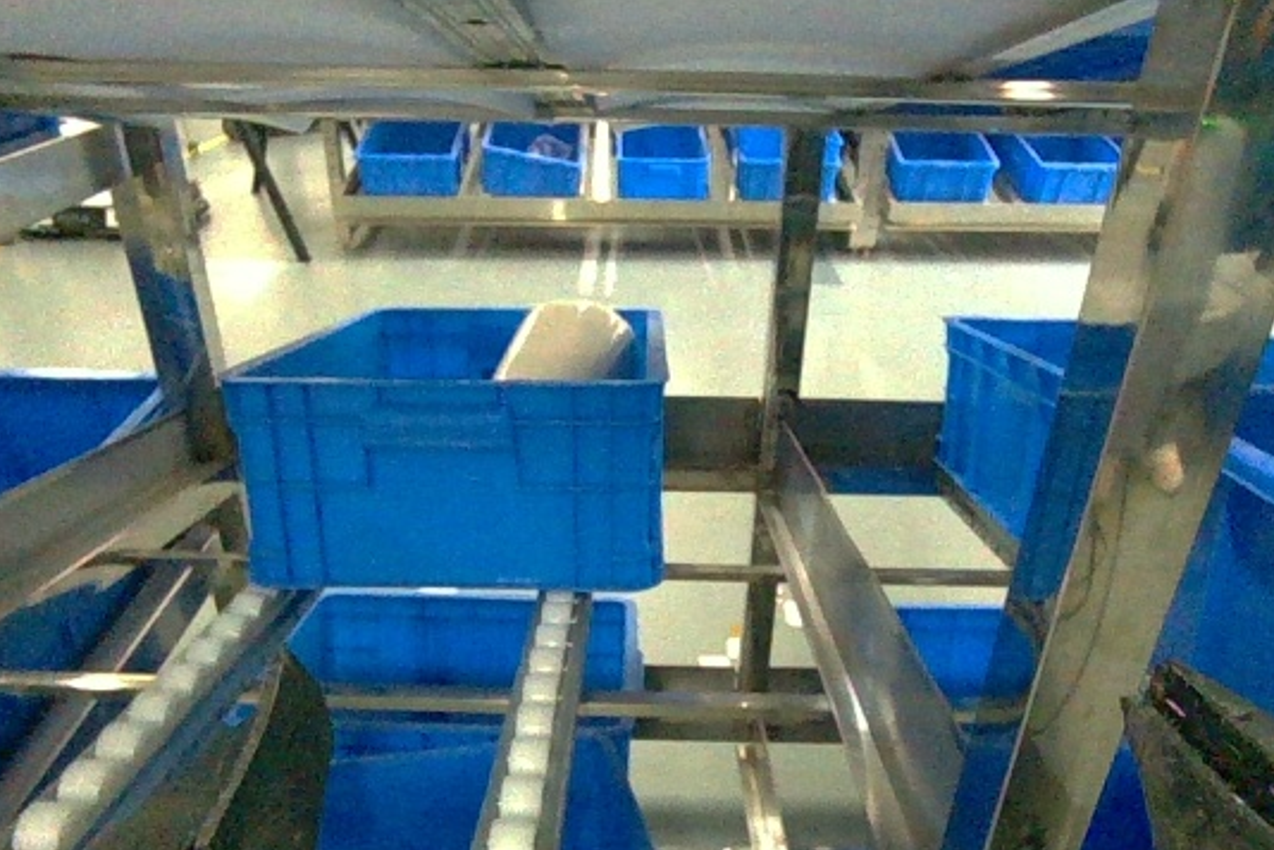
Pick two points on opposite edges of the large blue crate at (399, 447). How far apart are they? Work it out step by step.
True span ≈ 30.6 cm
Opposite edges: (241, 446), (661, 449)
Span in pixels = √((661 - 241)² + (449 - 446)²) = 420 px
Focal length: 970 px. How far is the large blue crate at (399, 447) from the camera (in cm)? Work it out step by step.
Depth = focal length × true span / span in pixels = 970 × 30.6 / 420 = 70.7 cm
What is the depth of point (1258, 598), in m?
0.506
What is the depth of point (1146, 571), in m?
0.308
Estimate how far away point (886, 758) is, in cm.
58.6
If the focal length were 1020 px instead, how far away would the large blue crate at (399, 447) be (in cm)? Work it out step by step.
Depth = focal length × true span / span in pixels = 1020 × 30.6 / 420 = 74.3 cm
